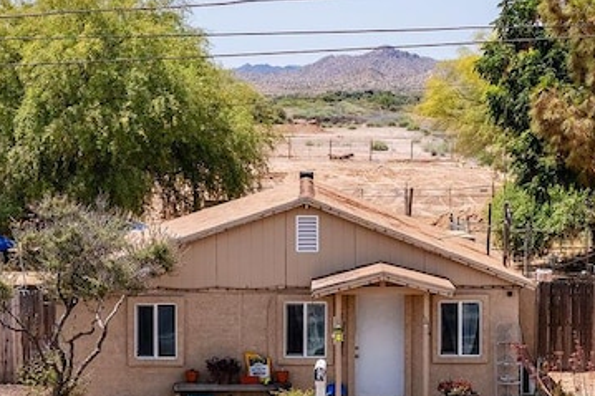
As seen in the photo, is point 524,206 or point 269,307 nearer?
point 269,307

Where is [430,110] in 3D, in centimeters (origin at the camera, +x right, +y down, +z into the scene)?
(708, -469, 7181)

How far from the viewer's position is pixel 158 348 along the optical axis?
2380 centimetres

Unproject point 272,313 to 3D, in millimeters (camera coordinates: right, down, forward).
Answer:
(-440, 2054, 23754)

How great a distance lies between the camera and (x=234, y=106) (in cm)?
3817

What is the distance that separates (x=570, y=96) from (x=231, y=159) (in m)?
10.8

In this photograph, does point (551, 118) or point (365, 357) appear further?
point (551, 118)

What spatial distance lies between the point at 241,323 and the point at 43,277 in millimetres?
4286

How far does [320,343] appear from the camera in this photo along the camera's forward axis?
23776 mm

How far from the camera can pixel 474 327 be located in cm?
2373

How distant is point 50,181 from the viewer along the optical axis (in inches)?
1367

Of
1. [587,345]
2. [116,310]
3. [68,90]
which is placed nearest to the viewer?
[116,310]

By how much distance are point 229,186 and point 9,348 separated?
41.6 feet

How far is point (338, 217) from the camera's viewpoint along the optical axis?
77.6 feet

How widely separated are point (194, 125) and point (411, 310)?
13.3 metres

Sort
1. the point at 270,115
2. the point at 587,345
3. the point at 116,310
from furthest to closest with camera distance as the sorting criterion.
the point at 270,115, the point at 587,345, the point at 116,310

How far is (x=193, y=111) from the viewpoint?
35386 millimetres

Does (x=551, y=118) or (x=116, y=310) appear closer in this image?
(x=116, y=310)

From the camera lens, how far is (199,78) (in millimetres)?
37026

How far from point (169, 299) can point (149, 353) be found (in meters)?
1.04

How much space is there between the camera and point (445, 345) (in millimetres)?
23756

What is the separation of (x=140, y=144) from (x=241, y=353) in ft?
40.7

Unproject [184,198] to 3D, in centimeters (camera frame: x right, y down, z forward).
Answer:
(-318, 0, 3789)
